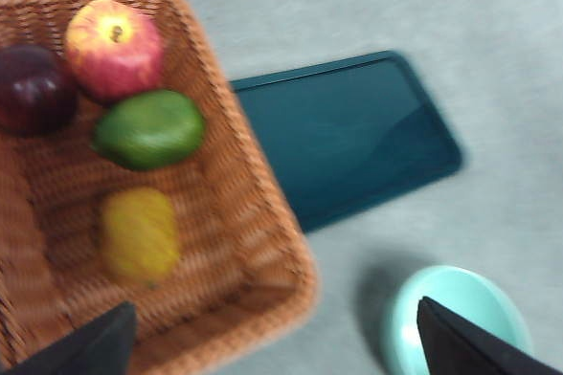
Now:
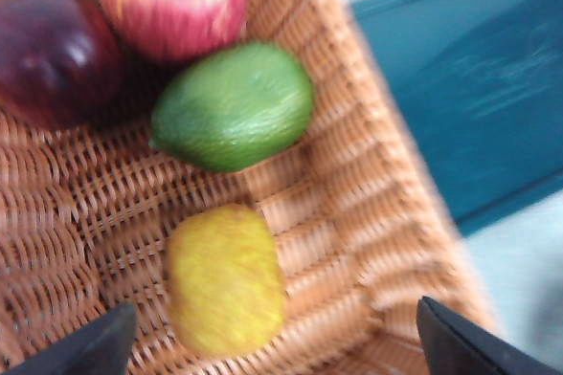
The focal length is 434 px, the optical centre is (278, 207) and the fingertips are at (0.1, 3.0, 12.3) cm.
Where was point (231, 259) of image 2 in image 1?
[145, 215]
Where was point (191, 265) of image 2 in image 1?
[117, 218]
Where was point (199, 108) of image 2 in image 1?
[127, 122]
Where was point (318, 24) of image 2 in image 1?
[207, 82]
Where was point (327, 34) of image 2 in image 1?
[213, 88]
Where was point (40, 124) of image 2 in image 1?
[14, 133]
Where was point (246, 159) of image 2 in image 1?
[158, 160]
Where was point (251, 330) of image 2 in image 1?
[156, 260]
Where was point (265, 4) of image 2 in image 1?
[175, 72]
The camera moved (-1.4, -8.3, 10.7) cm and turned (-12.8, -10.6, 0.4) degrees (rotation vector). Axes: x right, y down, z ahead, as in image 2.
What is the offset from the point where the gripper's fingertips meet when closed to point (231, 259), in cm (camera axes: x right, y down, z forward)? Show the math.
Match in image 1: (145, 215)
Lens distortion: small
With the camera's turn undone = (145, 215) rotated by (12.8, 10.6, -0.4) degrees = (227, 119)
Shift in y = 119 - 259 = -140 px
Pixels from centre = 119 - 207 = -88 px
Depth = (focal length * move down - pixels from centre * move ahead) / shift = (434 * (-8.3) - (-88) * 10.7) / (-140) = (-3602.2 - (-941.6)) / (-140) = -2660.6 / (-140) = 19.0 cm
Right of the camera = (x - centre x) * depth / focal length = (231 - 278) * 19.0 / 434 = -2.1 cm
Down from the camera = (y - centre y) * depth / focal length = (259 - 207) * 19.0 / 434 = 2.3 cm
From the fingertips = (right, down, depth) - fingertips = (-2.1, 2.3, 19.0) - (0.1, 3.0, 12.3) = (-2.2, -0.7, 6.7) cm
Between the fingers? no
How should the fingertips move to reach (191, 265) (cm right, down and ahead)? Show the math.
Match in image 1: (117, 218)
Lens distortion: small
With the camera's turn undone = (117, 218) rotated by (12.8, 10.6, -0.4) degrees = (201, 122)
Shift in y = 122 - 265 = -143 px
Pixels from centre = 122 - 207 = -85 px
Depth = (focal length * move down - pixels from centre * move ahead) / shift = (434 * (-8.3) - (-85) * 10.7) / (-143) = (-3602.2 - (-909.5)) / (-143) = -2692.7 / (-143) = 18.8 cm
Right of the camera = (x - centre x) * depth / focal length = (191 - 278) * 18.8 / 434 = -3.8 cm
Down from the camera = (y - centre y) * depth / focal length = (265 - 207) * 18.8 / 434 = 2.5 cm
From the fingertips = (right, down, depth) - fingertips = (-3.8, 2.5, 18.8) - (0.1, 3.0, 12.3) = (-3.9, -0.5, 6.5) cm
Between the fingers? no
